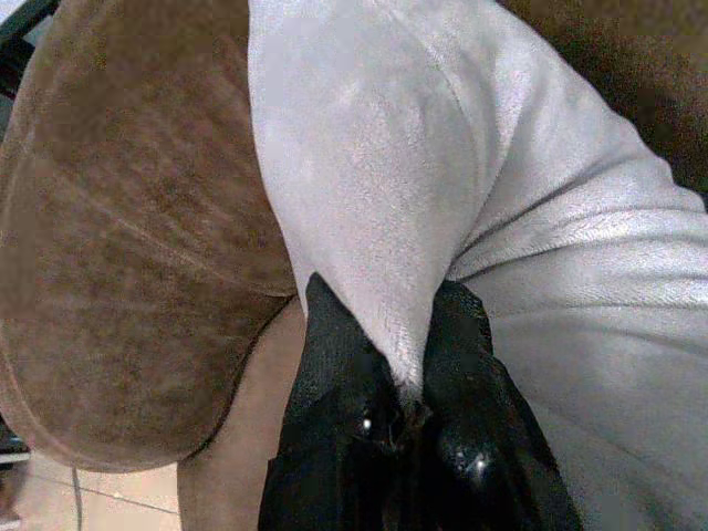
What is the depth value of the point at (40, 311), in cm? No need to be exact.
47 centimetres.
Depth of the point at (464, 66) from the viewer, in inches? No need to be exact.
4 inches.
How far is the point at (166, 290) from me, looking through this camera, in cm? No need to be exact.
50 centimetres.
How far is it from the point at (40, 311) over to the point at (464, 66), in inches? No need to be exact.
20 inches.
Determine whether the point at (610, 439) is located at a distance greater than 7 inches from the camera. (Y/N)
N.
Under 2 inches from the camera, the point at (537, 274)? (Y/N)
N.
